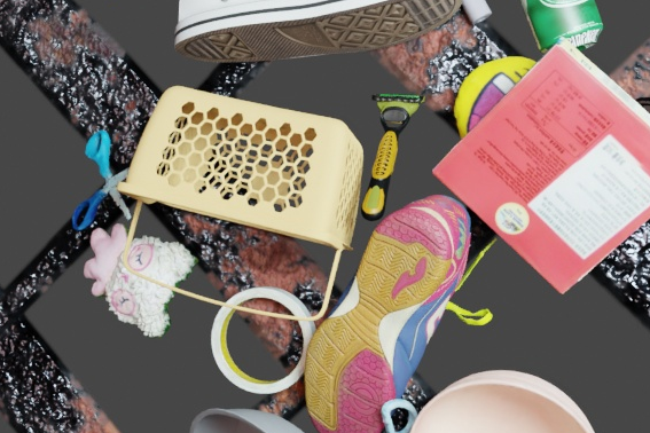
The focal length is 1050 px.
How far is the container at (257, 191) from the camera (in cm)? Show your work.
Edges: (132, 156), (352, 239)
Actual size: about 19.7 cm
Apparent size = sqrt((352 - 132)^2 + (239 - 156)^2) = 235 px
Distance = focal length * actual size / apparent size = 1050 * 19.7 / 235 = 88.0 cm
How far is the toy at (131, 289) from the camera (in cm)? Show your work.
Edges: (90, 234), (188, 275)
Actual size: about 9.7 cm
Apparent size = sqrt((188 - 90)^2 + (275 - 234)^2) = 106 px
Distance = focal length * actual size / apparent size = 1050 * 9.7 / 106 = 96.1 cm
